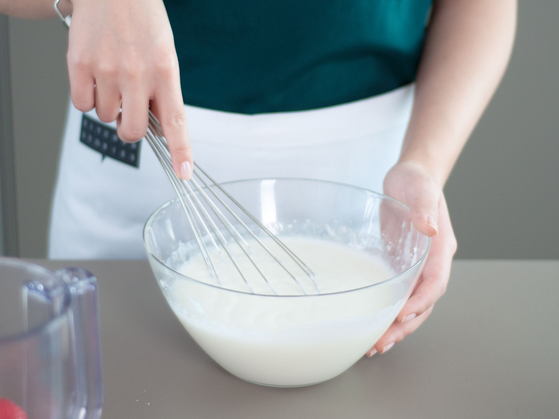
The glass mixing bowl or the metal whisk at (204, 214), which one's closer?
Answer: glass mixing bowl
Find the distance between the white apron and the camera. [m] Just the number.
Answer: 0.832
